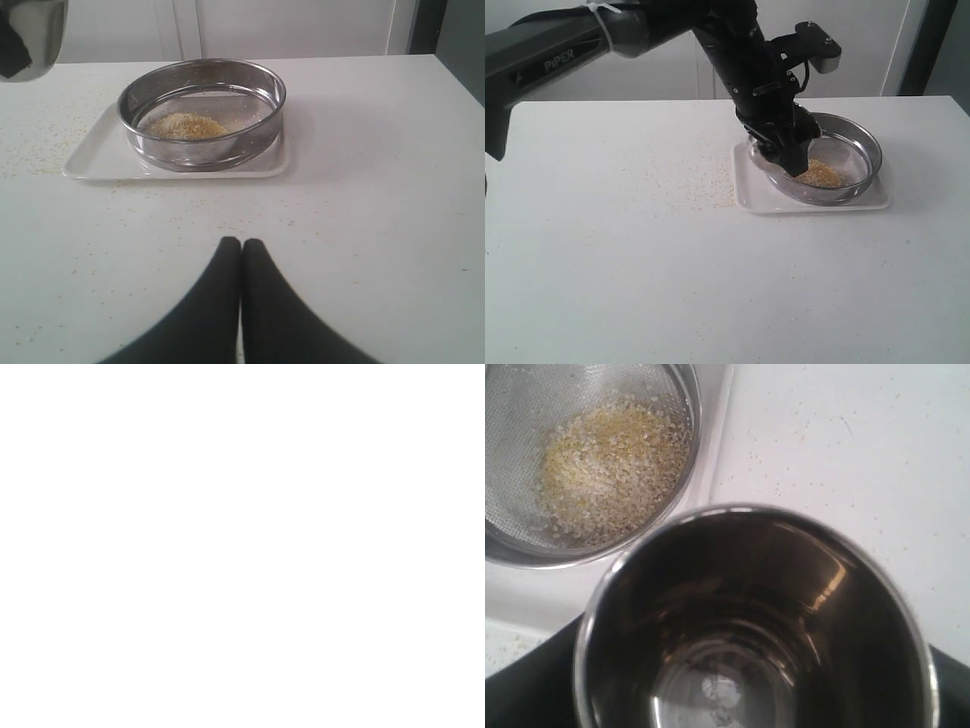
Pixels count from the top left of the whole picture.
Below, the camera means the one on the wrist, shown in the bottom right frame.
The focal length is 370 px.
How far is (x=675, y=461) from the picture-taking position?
0.962ft

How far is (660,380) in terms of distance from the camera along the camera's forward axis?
30.2cm

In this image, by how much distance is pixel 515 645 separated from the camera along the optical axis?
293mm

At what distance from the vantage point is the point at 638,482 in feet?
0.954

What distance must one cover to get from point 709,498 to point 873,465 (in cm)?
13.3

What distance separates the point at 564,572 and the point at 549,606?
0.092ft

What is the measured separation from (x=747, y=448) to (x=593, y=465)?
12.5cm

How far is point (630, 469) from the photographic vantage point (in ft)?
0.965

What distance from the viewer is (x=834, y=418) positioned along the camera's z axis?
30.6 cm

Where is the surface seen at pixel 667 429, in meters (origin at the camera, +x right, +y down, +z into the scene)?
(-0.047, -0.080, 0.300)

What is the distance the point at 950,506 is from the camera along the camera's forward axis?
0.956ft

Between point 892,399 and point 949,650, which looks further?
point 892,399

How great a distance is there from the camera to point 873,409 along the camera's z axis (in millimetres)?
306

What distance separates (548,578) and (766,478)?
19.0 centimetres

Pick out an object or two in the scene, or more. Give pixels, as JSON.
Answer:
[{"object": "steel cup", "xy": [750, 622]}]

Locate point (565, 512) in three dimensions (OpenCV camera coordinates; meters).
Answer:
(-0.127, -0.014, 0.298)
